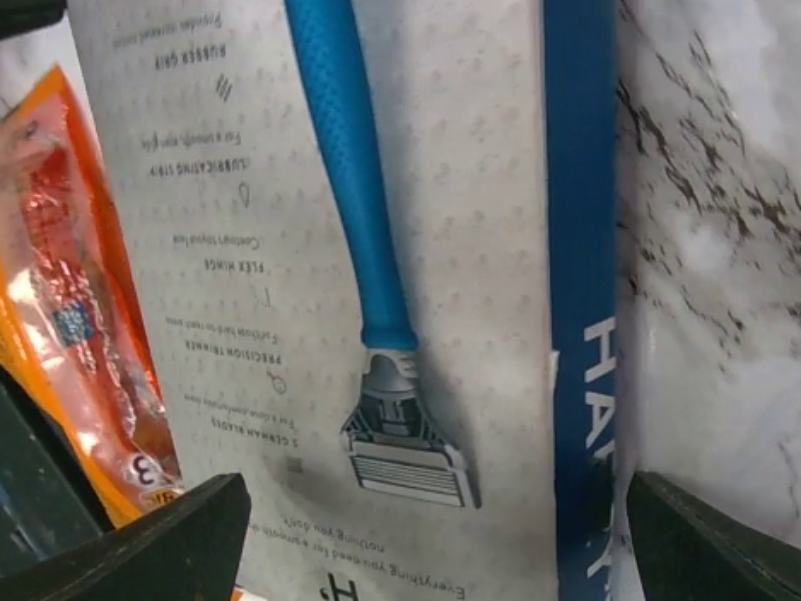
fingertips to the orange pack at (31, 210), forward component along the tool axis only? 9.8 centimeters along the approach axis.
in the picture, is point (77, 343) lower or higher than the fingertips In the picture, point (77, 343) appears higher than the fingertips.
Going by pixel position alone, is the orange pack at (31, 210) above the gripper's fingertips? Yes.
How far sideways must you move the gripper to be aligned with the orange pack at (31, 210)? Looks like 12.7 centimeters left.
